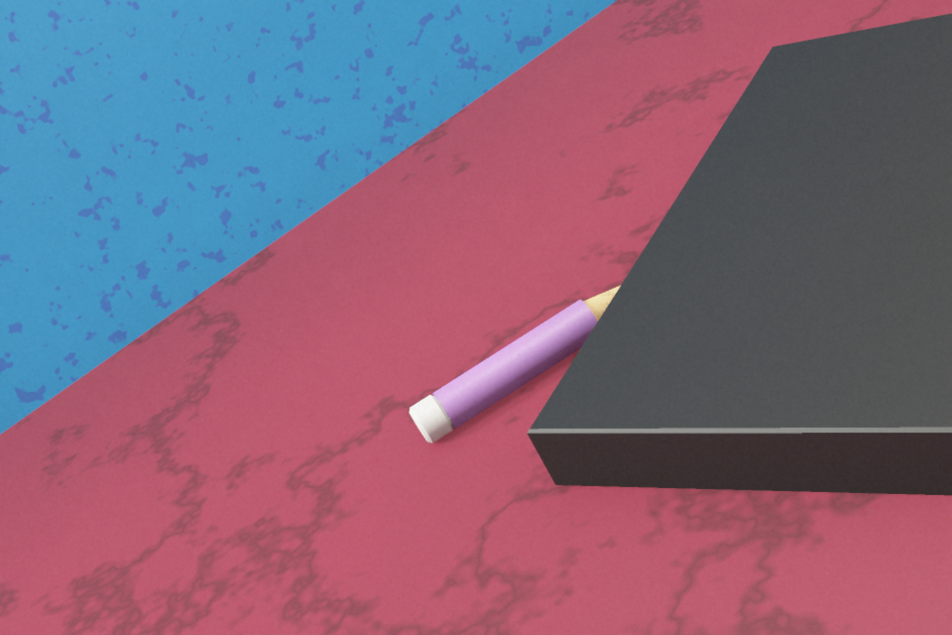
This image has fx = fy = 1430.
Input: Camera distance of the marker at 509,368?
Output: Approximately 41.6 cm
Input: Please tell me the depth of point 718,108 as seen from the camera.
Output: Approximately 51.4 cm
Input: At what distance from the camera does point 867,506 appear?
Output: Approximately 32.0 cm
